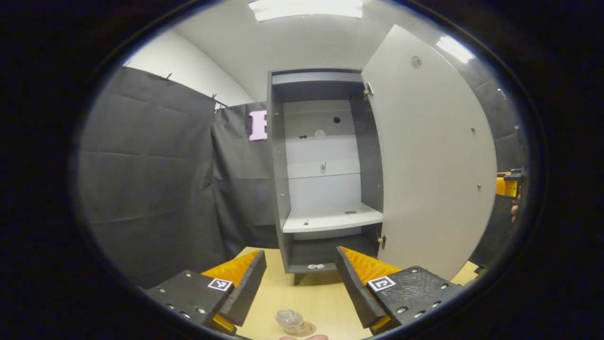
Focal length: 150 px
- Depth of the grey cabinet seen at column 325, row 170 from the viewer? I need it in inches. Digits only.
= 30.0
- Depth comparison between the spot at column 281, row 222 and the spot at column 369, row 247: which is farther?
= spot at column 369, row 247
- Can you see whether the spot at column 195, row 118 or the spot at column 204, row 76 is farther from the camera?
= spot at column 204, row 76
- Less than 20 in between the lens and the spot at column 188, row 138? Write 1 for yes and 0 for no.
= 0
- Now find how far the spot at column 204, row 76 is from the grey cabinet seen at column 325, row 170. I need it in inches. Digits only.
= 86.8
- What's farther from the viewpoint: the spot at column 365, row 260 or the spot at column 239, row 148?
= spot at column 239, row 148
